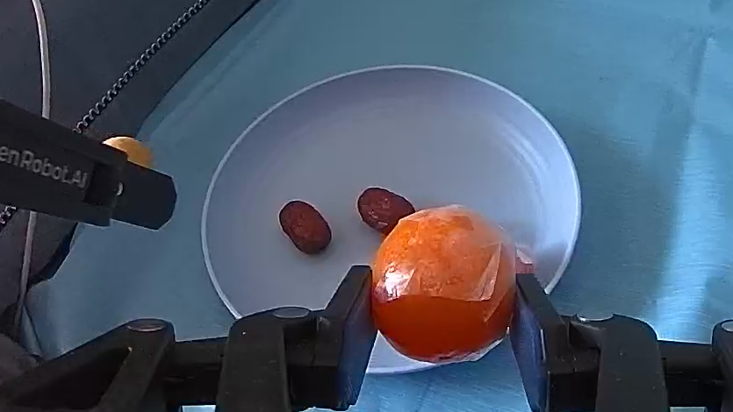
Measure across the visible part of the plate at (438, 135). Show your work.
Actual span ~ 19.9 cm
Edges: (206, 201), (574, 168)
Apparent span = sqrt((574 - 206)**2 + (201 - 168)**2) = 369 px
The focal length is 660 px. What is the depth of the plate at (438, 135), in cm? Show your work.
Distance from the camera = focal length * actual span / apparent span = 660 * 19.9 / 369 = 35.6 cm
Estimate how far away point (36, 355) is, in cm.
30.6
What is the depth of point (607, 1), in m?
0.474
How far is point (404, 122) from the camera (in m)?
0.391
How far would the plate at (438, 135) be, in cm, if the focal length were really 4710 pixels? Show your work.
Distance from the camera = focal length * actual span / apparent span = 4710 * 19.9 / 369 = 254.0 cm
